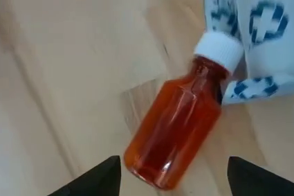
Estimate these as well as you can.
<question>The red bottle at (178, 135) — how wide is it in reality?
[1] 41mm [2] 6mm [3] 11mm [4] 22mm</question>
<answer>1</answer>
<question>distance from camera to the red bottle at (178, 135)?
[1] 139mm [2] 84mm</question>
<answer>1</answer>
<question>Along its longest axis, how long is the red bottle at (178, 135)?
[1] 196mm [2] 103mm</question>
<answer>2</answer>
